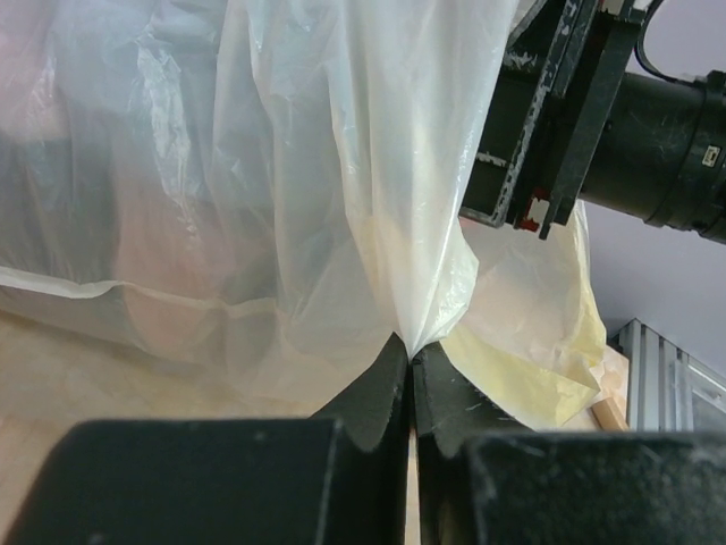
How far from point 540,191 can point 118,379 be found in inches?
12.55

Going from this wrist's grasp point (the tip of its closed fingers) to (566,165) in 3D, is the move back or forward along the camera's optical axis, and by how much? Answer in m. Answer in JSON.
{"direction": "forward", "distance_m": 0.023}

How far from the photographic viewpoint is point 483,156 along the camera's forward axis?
179mm

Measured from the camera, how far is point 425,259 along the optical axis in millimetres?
130

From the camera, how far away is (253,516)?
0.032 metres

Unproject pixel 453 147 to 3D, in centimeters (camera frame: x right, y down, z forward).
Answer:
(2.6, -3.6, 14.0)

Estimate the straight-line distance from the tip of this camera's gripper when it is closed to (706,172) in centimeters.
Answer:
12.6

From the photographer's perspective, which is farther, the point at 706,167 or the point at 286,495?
the point at 706,167

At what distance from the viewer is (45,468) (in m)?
0.036

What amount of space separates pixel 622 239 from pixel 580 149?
1.470 feet

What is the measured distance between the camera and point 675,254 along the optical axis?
535 millimetres

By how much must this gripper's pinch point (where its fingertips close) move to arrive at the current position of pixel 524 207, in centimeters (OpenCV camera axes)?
(4.9, -4.5, 4.2)

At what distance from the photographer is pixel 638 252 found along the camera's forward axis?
1.819ft

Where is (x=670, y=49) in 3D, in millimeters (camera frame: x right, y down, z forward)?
(277, -201, 412)

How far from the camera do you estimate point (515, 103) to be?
16.9 centimetres

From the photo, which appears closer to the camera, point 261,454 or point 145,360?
point 261,454

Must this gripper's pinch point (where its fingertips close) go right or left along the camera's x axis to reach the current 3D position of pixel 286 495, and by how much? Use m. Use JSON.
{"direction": "left", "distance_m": 0.020}

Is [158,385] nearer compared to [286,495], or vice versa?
[286,495]

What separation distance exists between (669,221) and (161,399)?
0.341m

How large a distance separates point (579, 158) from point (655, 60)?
0.352 m

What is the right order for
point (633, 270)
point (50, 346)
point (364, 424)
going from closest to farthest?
point (364, 424) → point (50, 346) → point (633, 270)

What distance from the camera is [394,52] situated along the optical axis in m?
0.136

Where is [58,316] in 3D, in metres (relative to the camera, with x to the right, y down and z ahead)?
(-0.209, 0.030, 0.360)

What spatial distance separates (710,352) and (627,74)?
1.909 ft

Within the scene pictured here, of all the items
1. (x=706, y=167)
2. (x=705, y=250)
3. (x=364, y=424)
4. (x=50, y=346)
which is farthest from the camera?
(x=705, y=250)

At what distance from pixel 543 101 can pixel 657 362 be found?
54.5 cm

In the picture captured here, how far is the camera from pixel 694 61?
0.410 metres
